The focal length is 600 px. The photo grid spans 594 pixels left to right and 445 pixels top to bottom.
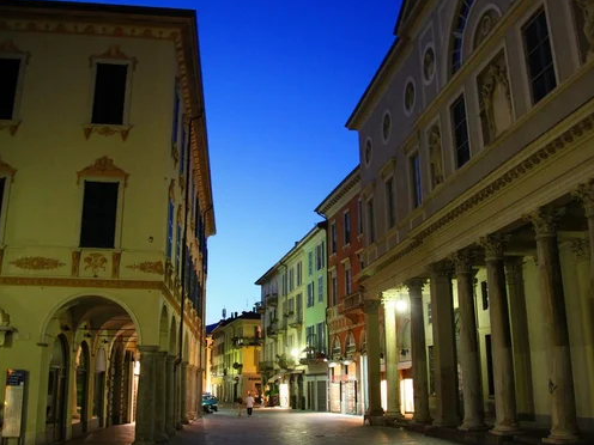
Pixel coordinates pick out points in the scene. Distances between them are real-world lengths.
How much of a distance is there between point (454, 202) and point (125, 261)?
10.3 meters

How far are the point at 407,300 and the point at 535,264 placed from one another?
8.62 meters

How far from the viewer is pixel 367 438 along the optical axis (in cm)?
2047

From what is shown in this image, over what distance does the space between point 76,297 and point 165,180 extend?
14.0 feet

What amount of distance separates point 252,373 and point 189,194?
53.5 metres

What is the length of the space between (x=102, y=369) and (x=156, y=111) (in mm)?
13109

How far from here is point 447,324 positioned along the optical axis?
21.0 m

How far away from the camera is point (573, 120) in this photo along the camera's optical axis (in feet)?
42.9

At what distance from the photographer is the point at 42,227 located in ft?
57.3

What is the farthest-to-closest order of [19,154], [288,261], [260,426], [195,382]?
[288,261]
[195,382]
[260,426]
[19,154]

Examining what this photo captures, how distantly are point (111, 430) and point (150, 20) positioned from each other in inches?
669

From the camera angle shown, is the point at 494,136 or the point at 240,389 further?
the point at 240,389

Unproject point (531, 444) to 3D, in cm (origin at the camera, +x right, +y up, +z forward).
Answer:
(602, -571, 1531)

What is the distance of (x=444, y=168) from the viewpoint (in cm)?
2083

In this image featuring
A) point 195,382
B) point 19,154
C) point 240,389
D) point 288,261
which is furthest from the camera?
point 240,389

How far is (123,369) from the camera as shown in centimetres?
3117

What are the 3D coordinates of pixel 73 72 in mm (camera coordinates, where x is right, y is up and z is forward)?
(-6972, 4692, 18798)

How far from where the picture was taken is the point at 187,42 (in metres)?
19.9

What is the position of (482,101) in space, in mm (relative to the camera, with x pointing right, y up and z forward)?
(5726, 3760, 18516)

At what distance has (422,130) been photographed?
2301 centimetres

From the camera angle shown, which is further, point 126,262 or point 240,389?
point 240,389

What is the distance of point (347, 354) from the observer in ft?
128

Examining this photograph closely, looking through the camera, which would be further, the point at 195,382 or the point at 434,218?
the point at 195,382
